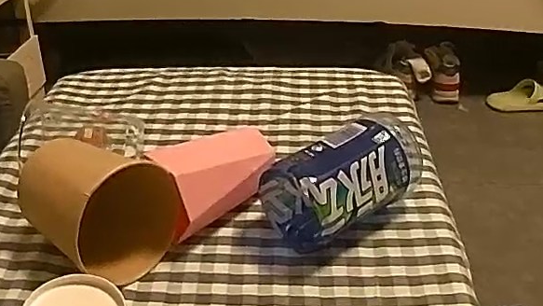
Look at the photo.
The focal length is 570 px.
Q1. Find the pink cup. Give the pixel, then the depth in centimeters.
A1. <216, 181>, 40.0 cm

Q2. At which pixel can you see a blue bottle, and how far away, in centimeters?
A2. <342, 186>, 37.1 cm

